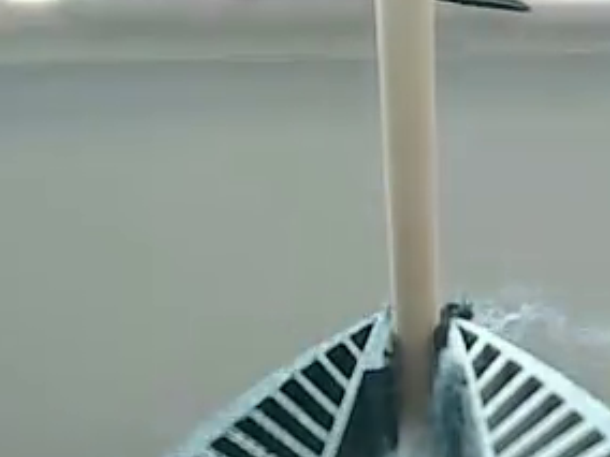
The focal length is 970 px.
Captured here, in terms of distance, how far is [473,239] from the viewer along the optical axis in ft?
1.601

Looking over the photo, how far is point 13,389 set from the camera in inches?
18.33

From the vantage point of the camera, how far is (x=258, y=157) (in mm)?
440

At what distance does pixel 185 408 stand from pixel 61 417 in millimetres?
57

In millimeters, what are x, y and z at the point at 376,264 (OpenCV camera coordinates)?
(36, 18, 482)

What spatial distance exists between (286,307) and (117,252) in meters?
0.086

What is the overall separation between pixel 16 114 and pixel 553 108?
242 mm

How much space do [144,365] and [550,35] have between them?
0.800ft

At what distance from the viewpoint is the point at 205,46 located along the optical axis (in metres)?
0.382

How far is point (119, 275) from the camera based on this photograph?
0.452 metres

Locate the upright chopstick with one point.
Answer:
(400, 1)

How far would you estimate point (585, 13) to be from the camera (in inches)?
16.26

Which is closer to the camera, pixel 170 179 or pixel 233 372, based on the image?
pixel 170 179

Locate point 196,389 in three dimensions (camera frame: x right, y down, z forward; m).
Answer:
(-0.052, 0.079, 0.490)

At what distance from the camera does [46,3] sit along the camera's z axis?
14.50 inches

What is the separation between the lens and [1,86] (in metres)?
0.397
